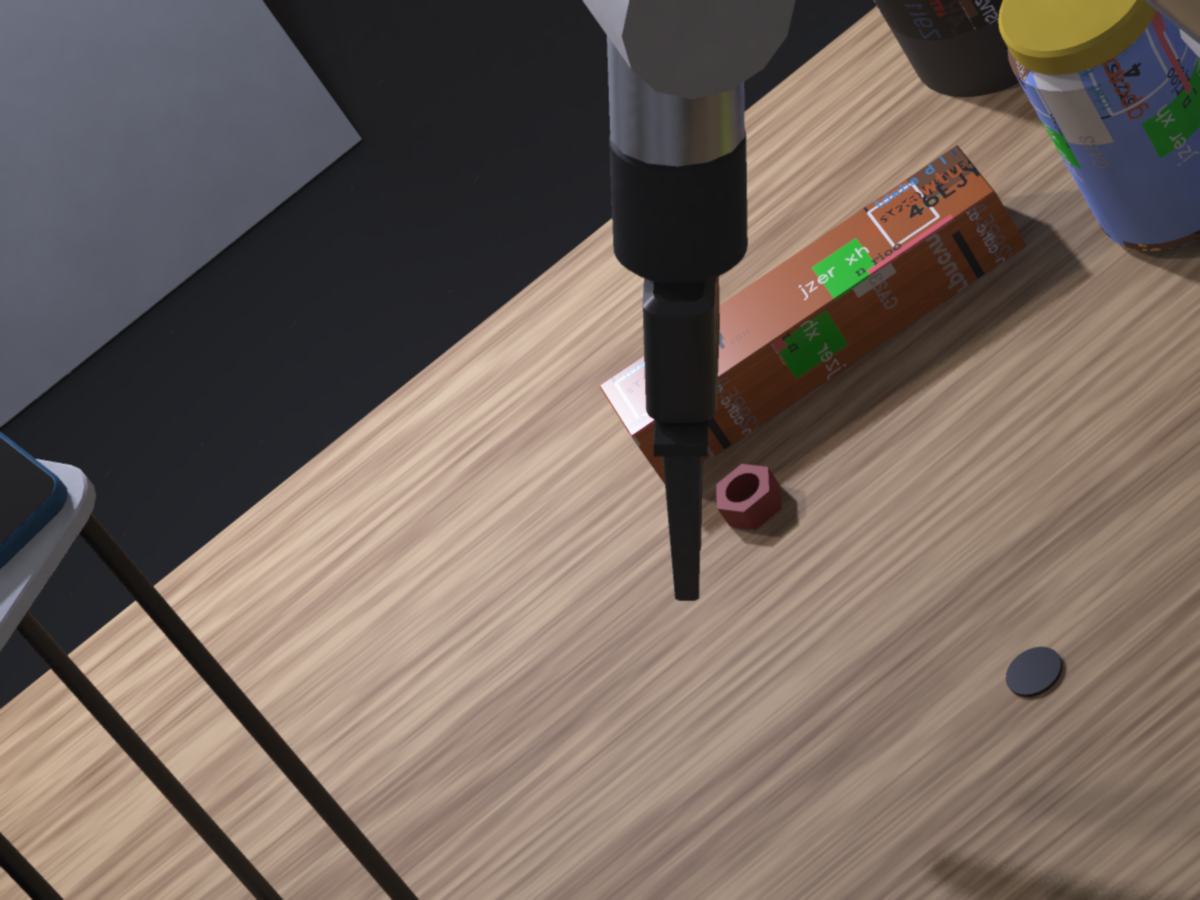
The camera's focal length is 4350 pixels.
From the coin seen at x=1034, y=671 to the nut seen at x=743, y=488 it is 0.20 m.
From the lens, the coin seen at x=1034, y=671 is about 1.82 m away.
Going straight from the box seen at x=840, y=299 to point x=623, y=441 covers 0.13 m.
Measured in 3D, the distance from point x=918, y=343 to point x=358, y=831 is 0.36 m.
